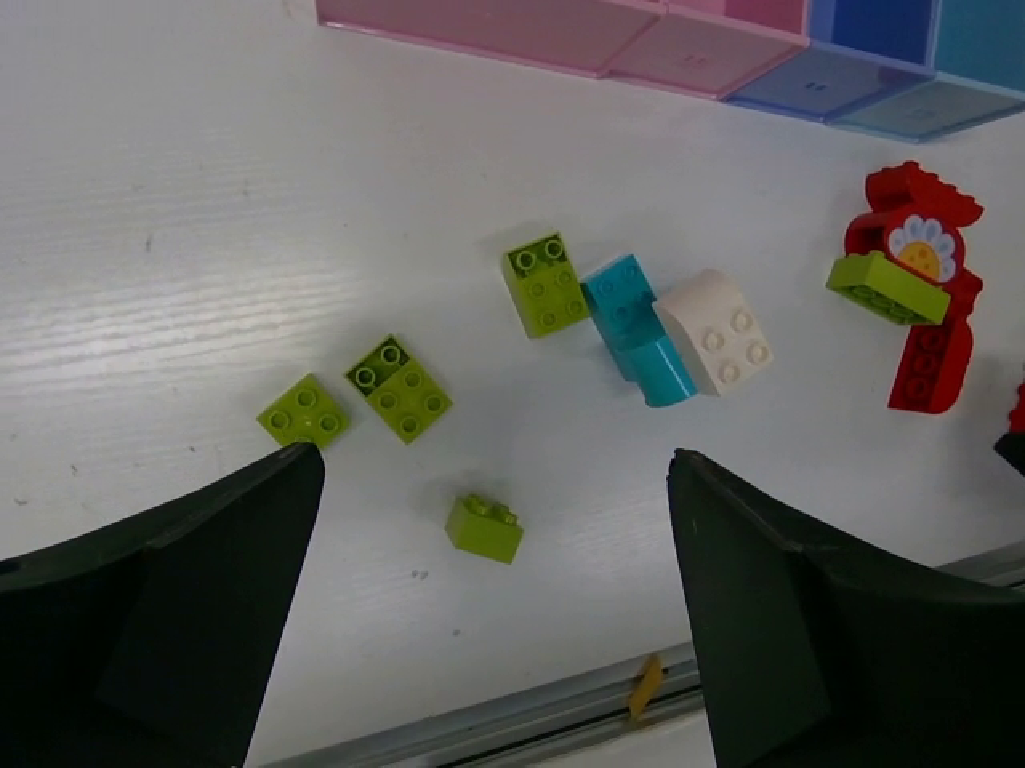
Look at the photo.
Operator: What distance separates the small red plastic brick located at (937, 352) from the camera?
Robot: 39.3 cm
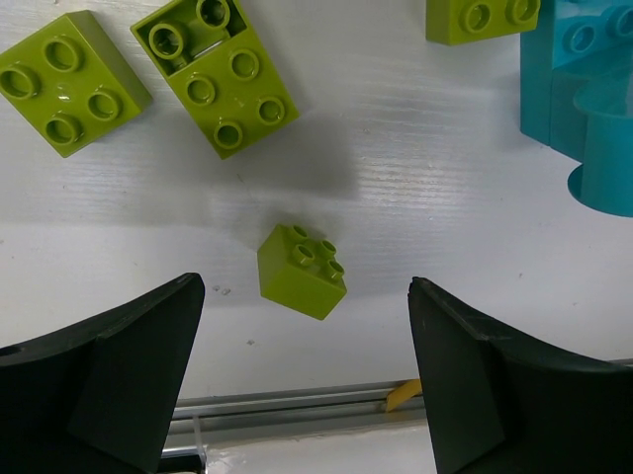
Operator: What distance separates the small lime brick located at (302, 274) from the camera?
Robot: 15.4 cm
